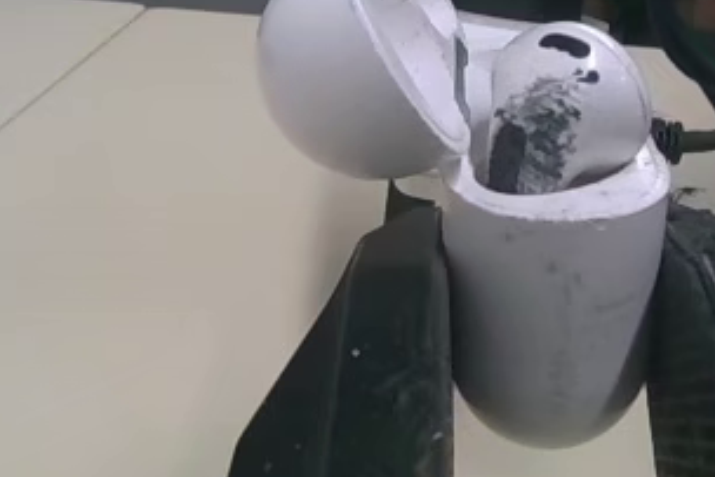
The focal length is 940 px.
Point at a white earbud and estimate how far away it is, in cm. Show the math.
Location: (570, 125)
Edge pixels: (565, 24), (565, 189)
Span in the image = 189 - 24 = 165 px
True span ≈ 1.5 cm
Depth = focal length * true span / span in the image = 940 * 1.5 / 165 = 8.5 cm
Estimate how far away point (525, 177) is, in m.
0.078
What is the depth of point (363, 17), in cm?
8.2
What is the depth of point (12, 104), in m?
0.489
